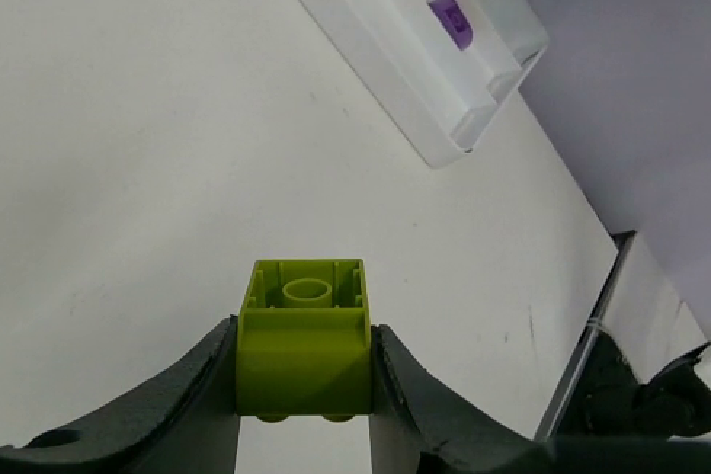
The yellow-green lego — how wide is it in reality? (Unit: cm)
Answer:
roughly 3.1 cm
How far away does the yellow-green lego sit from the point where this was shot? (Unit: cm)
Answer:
roughly 13.0 cm
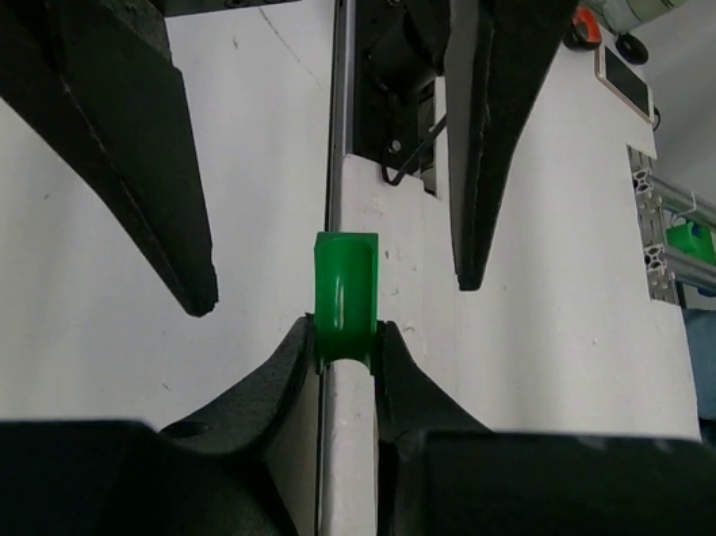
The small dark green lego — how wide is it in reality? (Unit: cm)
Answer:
roughly 1.6 cm
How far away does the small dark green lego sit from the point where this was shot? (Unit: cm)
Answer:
roughly 13.1 cm
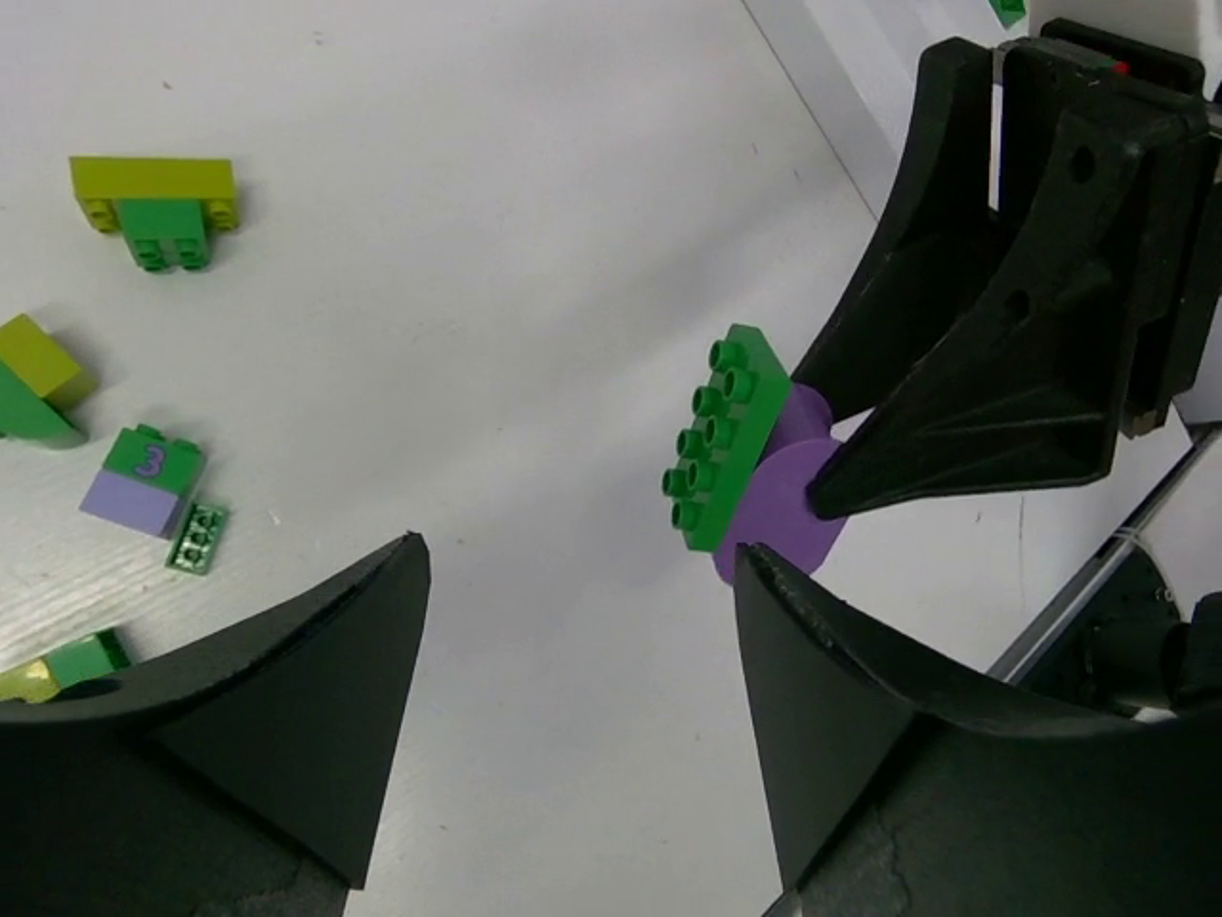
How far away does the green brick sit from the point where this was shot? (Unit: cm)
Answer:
roughly 20.9 cm
